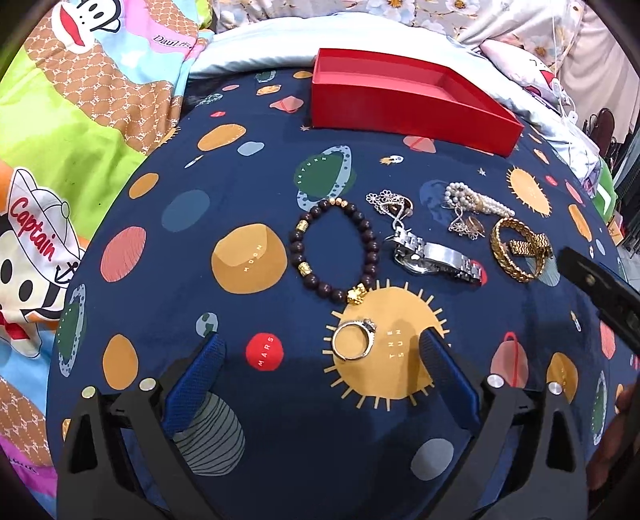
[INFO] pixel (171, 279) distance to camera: 13 centimeters
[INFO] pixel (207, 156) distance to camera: 20 centimeters
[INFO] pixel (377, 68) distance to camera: 32 centimeters
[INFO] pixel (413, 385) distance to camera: 11 centimeters
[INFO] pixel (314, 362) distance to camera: 11 centimeters
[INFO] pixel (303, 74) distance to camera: 33 centimeters
